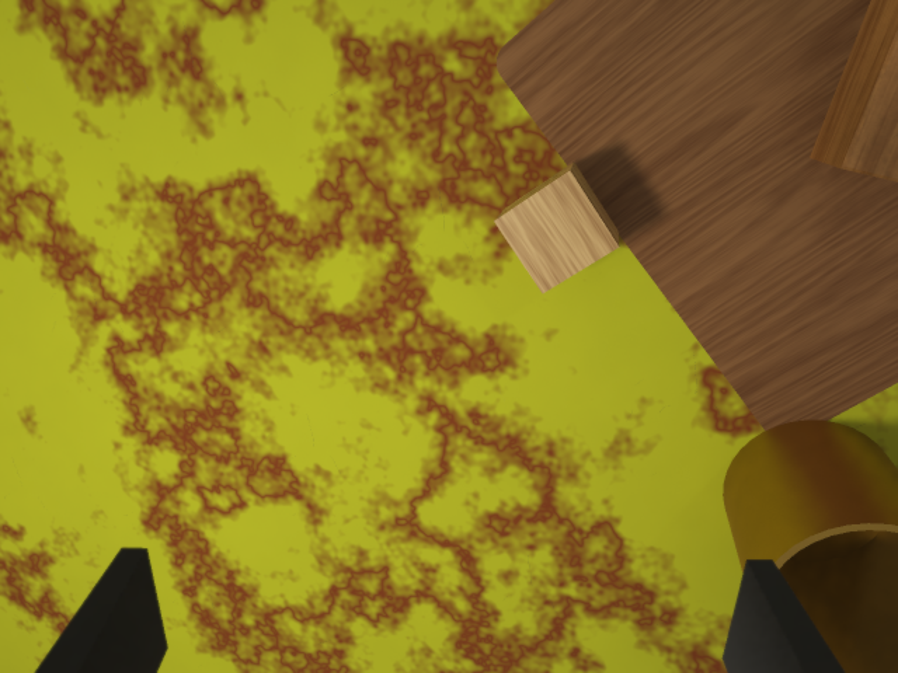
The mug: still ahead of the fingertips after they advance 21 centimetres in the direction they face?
No.
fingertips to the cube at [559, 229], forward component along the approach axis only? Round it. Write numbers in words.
Twenty-one centimetres.
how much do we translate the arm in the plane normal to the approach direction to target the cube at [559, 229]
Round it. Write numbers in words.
Right: five centimetres / up: zero centimetres.
